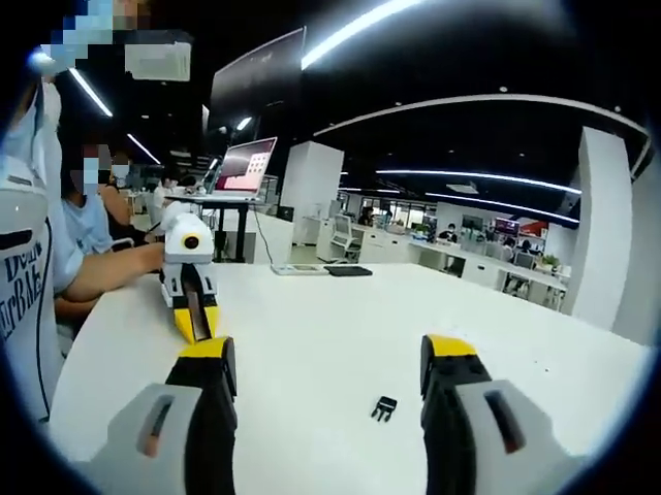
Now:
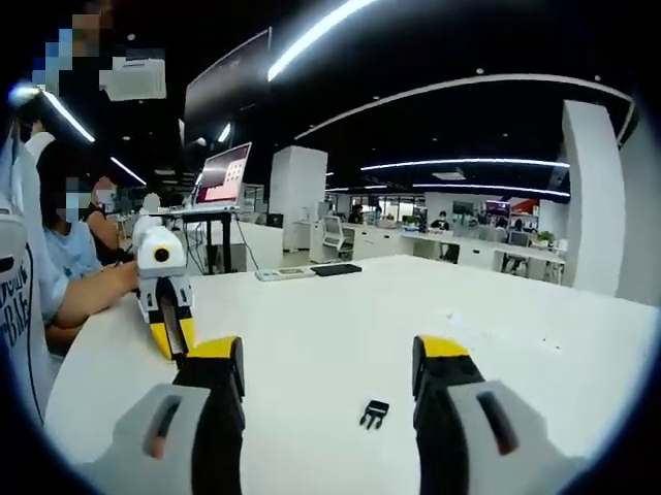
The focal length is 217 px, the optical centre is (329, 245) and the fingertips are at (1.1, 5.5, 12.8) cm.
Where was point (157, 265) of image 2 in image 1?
[185, 251]
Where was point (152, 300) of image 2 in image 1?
[177, 285]
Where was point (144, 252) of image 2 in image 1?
[173, 237]
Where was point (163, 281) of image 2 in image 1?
[188, 267]
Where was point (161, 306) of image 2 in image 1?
[186, 292]
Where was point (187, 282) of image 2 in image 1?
[211, 270]
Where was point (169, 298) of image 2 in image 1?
[193, 284]
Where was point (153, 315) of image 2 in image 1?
[177, 300]
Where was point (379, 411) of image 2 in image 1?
[388, 407]
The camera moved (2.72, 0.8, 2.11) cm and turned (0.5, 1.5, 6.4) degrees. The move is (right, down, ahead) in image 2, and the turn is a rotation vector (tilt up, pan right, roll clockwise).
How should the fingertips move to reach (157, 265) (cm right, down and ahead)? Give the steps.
Same point in image 1: (185, 251)
Lens distortion: too large to triangulate
Depth ≈ 21.8 cm
Right of the camera ≈ -22.6 cm
Down from the camera ≈ 2.7 cm
Offset = (right, down, depth) - fingertips = (-22.6, 2.7, 21.8) - (1.1, 5.5, 12.8) = (-23.7, -2.8, 9.0) cm
Between the fingers? no
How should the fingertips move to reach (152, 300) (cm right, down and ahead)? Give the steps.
Same point in image 1: (177, 285)
Lens distortion: too large to triangulate
Depth ≈ 20.6 cm
Right of the camera ≈ -23.1 cm
Down from the camera ≈ 7.3 cm
Offset = (right, down, depth) - fingertips = (-23.1, 7.3, 20.6) - (1.1, 5.5, 12.8) = (-24.2, 1.8, 7.8) cm
Between the fingers? no
